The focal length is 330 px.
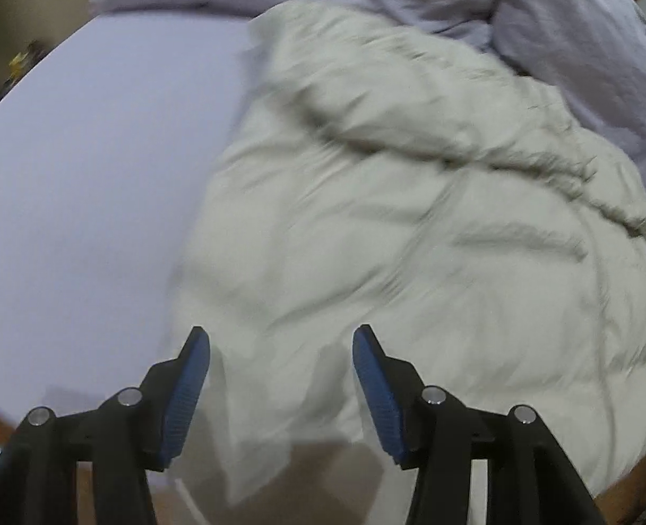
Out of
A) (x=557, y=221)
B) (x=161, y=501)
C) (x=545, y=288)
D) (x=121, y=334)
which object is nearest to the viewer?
(x=161, y=501)

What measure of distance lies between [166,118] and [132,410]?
251 mm

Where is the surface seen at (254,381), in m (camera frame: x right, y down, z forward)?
(-0.032, 0.058, 0.147)

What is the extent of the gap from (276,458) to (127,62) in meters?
0.40

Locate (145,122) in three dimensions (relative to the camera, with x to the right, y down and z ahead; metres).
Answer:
(-0.149, -0.121, 0.232)

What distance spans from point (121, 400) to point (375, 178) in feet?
0.61

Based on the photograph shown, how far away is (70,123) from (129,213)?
0.14 meters

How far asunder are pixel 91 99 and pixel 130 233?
7.35 inches

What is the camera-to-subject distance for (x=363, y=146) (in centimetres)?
20.9

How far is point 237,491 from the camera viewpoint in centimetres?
11.6

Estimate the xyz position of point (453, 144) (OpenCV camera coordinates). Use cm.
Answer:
(9.3, -8.1, 20.6)

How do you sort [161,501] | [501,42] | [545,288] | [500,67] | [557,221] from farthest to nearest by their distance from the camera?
[501,42] > [500,67] > [557,221] > [545,288] > [161,501]

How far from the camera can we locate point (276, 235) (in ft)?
0.57

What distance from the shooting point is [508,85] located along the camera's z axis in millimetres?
247

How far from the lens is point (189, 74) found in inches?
10.69

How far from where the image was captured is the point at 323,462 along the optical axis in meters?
0.13

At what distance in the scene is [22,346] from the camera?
0.439 ft

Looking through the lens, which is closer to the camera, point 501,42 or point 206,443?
point 206,443

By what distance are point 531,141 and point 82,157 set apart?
376 mm

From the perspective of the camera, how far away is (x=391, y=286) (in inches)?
7.05

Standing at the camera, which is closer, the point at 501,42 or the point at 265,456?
the point at 265,456

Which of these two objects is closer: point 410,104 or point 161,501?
point 161,501

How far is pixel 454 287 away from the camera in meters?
0.19
